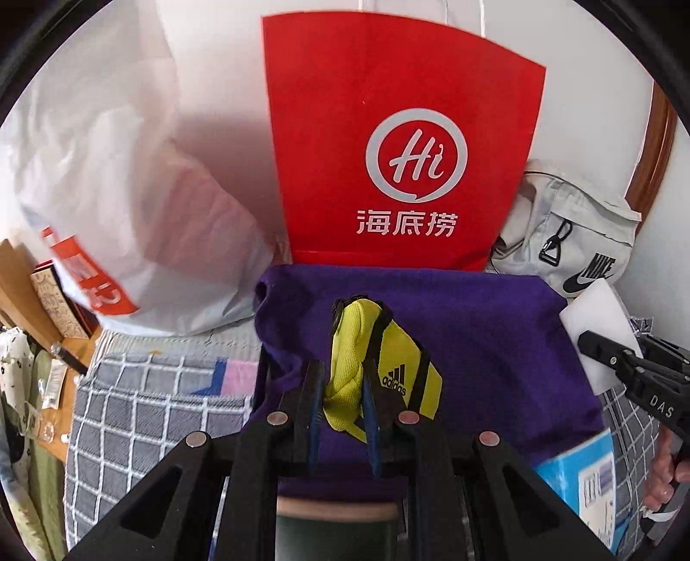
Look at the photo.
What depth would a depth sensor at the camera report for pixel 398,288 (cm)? 27.6 centimetres
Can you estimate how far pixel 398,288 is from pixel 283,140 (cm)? 18.3 centimetres
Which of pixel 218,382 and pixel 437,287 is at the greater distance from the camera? Pixel 437,287
